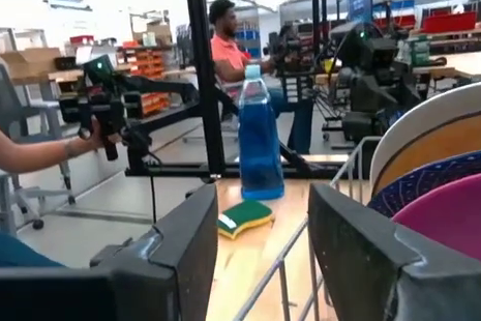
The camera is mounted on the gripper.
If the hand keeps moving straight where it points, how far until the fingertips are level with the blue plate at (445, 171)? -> 8.7 cm
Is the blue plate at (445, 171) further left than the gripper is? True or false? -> false
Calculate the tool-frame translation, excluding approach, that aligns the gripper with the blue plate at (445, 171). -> right: 11.8 cm and down: 3.0 cm
